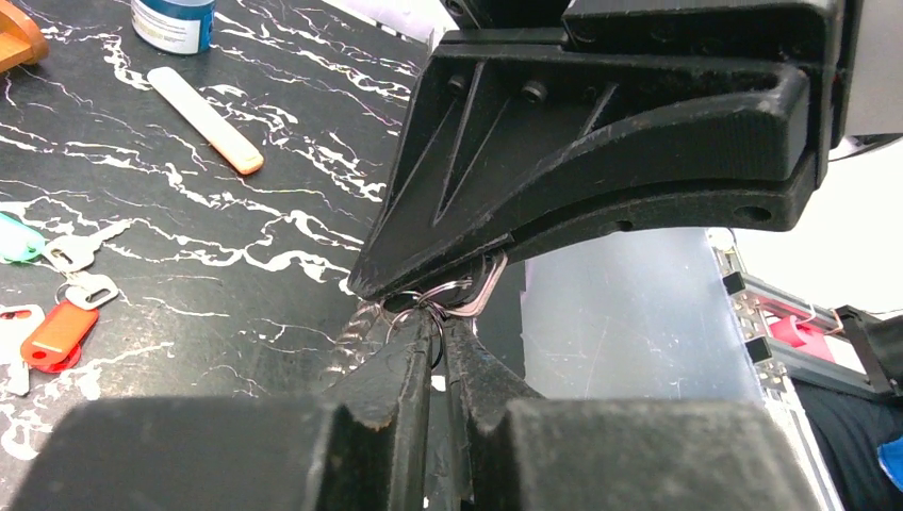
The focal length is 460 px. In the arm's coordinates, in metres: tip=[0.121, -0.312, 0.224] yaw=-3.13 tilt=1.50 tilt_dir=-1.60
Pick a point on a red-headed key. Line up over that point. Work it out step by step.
Red-headed key: pixel (64, 329)
Going straight down, the gripper lands at: (435, 314)
Error right in the picture ≈ -0.143 m
Error up in the picture ≈ 0.050 m (measured parallel to the ground, though from here the point appears below the landing spot)
Picture right, in the arm's axes = (cos(yaw), sin(yaw)) = (cos(-3.13), sin(-3.13)) = (-1.000, -0.012)
Picture up, in the arm's axes = (-sin(yaw), cos(yaw)) = (0.012, -1.000)
Move = error right × picture right + error up × picture up = -0.143 × (-1.000, -0.012) + 0.050 × (0.012, -1.000) = (0.144, -0.048) m
Target = tip + move = (0.121, -0.312) + (0.144, -0.048) = (0.265, -0.360) m
Length of the move = √(0.144² + (-0.048)²) = 0.152 m
Lined up already (within 0.02 m)? 0.152 ≥ 0.02, so no
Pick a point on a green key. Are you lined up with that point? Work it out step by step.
Green key: pixel (23, 245)
Going straight down, the gripper lands at: (435, 314)
Error right in the picture ≈ -0.184 m
Error up in the picture ≈ 0.099 m
Picture right, in the arm's axes = (cos(yaw), sin(yaw)) = (cos(-3.13), sin(-3.13)) = (-1.000, -0.012)
Picture up, in the arm's axes = (-sin(yaw), cos(yaw)) = (0.012, -1.000)
Move = error right × picture right + error up × picture up = -0.184 × (-1.000, -0.012) + 0.099 × (0.012, -1.000) = (0.185, -0.097) m
Target = tip + move = (0.121, -0.312) + (0.185, -0.097) = (0.306, -0.409) m
Length of the move = √(0.185² + (-0.097)²) = 0.209 m
Lined up (within 0.02 m)? 0.209 ≥ 0.02, so no
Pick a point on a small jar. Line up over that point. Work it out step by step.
Small jar: pixel (167, 29)
Going straight down, the gripper lands at: (435, 314)
Error right in the picture ≈ -0.174 m
Error up in the picture ≈ 0.321 m
Picture right, in the arm's axes = (cos(yaw), sin(yaw)) = (cos(-3.13), sin(-3.13)) = (-1.000, -0.012)
Picture up, in the arm's axes = (-sin(yaw), cos(yaw)) = (0.012, -1.000)
Move = error right × picture right + error up × picture up = -0.174 × (-1.000, -0.012) + 0.321 × (0.012, -1.000) = (0.178, -0.319) m
Target = tip + move = (0.121, -0.312) + (0.178, -0.319) = (0.299, -0.631) m
Length of the move = √(0.178² + (-0.319)²) = 0.365 m
Lined up already (within 0.02 m)? 0.365 ≥ 0.02, so no
